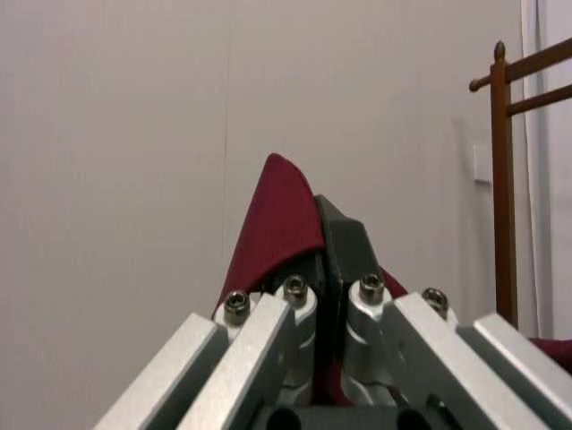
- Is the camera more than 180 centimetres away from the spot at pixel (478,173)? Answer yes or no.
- No.
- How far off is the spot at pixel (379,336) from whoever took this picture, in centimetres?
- 8.4 centimetres.
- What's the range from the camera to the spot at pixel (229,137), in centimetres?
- 64.9 centimetres.
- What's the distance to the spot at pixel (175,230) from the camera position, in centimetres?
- 59.9 centimetres.
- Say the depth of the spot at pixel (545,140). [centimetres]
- 99.6 centimetres.
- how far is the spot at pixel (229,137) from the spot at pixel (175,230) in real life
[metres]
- 0.192 metres.
